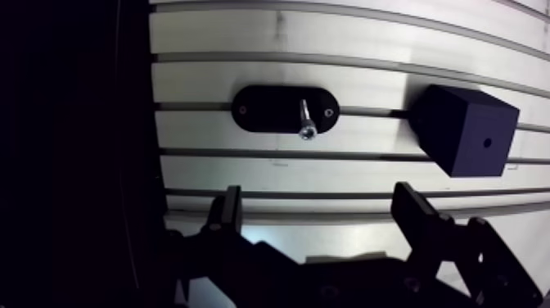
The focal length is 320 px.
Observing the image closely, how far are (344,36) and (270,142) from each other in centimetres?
13.0

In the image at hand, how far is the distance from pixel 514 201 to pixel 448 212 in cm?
13.4

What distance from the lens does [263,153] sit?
1.088 ft

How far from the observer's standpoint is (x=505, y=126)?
238 millimetres

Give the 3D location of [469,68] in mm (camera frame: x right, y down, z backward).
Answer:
(229, -99, -284)

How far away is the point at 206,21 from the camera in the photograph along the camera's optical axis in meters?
0.271

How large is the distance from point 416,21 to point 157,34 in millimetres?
259

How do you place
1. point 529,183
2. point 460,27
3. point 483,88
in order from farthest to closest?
1. point 529,183
2. point 483,88
3. point 460,27

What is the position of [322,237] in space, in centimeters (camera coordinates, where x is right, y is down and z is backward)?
(7.0, 9.4, -35.9)

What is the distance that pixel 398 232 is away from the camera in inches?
14.17

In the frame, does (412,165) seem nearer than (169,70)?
No

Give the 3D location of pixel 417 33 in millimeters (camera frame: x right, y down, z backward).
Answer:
(155, -124, -272)

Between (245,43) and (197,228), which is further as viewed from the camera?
(197,228)

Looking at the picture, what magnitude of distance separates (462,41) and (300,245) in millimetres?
300

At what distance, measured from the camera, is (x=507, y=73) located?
0.283 metres

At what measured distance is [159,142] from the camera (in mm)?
321

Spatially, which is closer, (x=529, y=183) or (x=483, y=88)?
(x=483, y=88)

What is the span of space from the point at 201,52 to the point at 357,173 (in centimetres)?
20.8

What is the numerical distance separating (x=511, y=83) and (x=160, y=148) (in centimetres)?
42.5

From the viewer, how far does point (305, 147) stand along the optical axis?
324 mm

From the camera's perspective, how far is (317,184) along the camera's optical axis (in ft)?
1.125

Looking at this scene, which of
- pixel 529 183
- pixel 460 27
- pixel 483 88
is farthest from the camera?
pixel 529 183

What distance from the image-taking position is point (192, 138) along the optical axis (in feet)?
1.049
